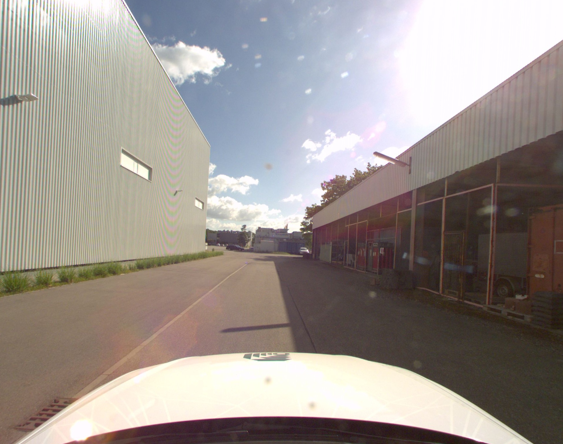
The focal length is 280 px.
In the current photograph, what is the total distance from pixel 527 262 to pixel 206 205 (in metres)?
34.2

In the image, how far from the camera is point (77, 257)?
12.2m

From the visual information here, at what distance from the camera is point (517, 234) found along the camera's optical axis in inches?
355

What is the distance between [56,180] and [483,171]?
1862 centimetres

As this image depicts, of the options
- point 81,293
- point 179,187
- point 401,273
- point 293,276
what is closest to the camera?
point 81,293

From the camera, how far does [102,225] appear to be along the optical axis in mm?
14103

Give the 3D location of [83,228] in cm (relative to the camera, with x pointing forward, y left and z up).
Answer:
(1261, 932, -32)

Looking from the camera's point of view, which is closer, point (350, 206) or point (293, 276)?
point (293, 276)

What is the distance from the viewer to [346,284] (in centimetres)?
1188

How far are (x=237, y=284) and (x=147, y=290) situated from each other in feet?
11.7

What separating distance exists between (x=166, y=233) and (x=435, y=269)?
19.8 meters

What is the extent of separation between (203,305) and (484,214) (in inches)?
957

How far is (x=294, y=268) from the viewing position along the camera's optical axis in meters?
19.9

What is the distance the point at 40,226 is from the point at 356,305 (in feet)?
38.2

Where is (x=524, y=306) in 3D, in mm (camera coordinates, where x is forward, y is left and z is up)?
(6544, -5368, -1893)

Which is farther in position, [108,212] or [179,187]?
[179,187]

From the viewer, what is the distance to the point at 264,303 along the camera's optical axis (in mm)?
7422

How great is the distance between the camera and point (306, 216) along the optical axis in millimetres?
48824

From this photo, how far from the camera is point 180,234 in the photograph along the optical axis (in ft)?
87.8

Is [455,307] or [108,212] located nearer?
[455,307]

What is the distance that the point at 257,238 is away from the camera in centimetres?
7176

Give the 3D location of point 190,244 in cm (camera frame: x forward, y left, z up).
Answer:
(3023, 1010, -250)

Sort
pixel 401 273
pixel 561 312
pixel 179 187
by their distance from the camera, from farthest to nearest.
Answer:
pixel 179 187, pixel 401 273, pixel 561 312
